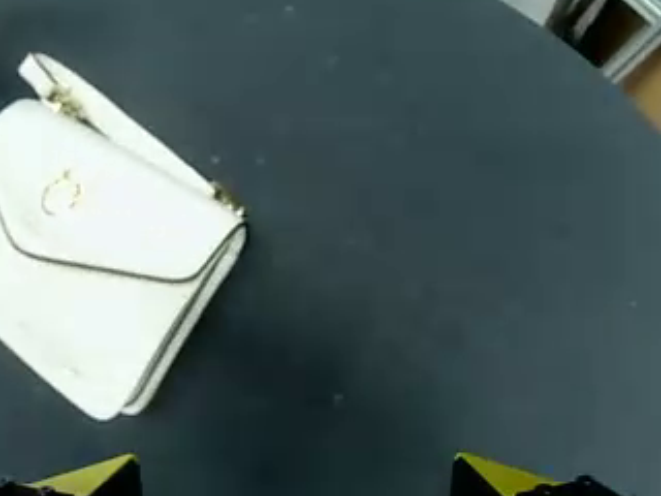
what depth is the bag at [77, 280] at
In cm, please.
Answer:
20.4 cm
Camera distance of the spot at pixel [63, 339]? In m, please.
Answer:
0.195 m
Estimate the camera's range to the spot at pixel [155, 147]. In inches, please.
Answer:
11.3 in
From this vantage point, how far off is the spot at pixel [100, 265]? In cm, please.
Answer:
20.7 cm
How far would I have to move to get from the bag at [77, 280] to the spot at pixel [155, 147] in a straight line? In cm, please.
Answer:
12.1 cm
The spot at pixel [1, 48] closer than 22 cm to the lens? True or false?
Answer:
false
